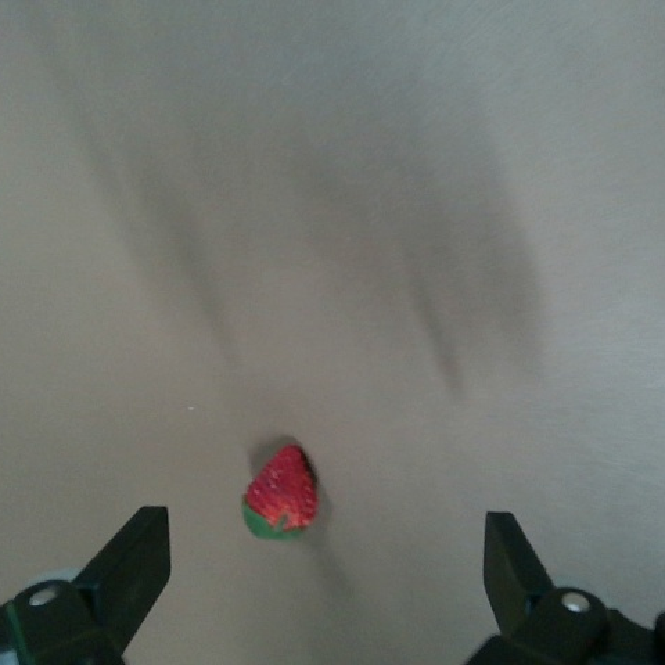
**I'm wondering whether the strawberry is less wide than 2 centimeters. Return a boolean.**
false

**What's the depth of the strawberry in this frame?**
~22.7 centimeters

